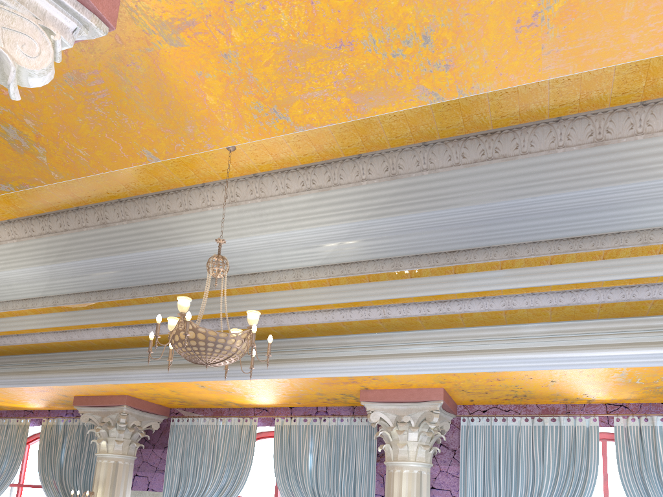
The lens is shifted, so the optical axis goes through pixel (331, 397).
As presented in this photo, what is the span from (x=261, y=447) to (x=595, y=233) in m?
5.95

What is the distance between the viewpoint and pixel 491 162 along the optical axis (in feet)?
15.5

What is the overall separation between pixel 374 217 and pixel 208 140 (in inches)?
122

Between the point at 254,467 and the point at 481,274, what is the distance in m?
5.20

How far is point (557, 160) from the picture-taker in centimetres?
457

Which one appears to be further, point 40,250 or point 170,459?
point 170,459

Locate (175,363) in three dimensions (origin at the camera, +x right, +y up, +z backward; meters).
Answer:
(-2.06, 0.45, -7.31)

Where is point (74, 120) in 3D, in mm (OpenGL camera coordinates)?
(-1053, 1139, -2275)

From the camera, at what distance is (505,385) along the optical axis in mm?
6324

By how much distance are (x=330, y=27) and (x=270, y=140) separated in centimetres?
343

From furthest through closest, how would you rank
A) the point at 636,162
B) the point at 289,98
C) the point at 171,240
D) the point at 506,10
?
the point at 171,240 → the point at 636,162 → the point at 289,98 → the point at 506,10

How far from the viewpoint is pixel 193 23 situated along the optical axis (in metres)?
1.78

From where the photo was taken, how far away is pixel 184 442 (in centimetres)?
898

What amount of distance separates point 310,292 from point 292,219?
0.84 metres

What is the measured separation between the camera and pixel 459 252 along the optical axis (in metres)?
5.34

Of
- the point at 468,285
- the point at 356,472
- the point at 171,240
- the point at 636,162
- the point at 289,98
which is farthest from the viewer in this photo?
the point at 356,472

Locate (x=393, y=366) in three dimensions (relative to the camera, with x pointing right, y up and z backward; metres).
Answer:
(0.68, 0.34, -6.12)

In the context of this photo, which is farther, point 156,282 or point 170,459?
point 170,459

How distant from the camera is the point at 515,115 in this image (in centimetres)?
447

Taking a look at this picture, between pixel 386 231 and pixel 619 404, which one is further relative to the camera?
pixel 619 404

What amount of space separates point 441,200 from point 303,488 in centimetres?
457

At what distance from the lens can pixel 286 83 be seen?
6.60ft

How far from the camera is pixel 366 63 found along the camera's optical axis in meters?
1.90
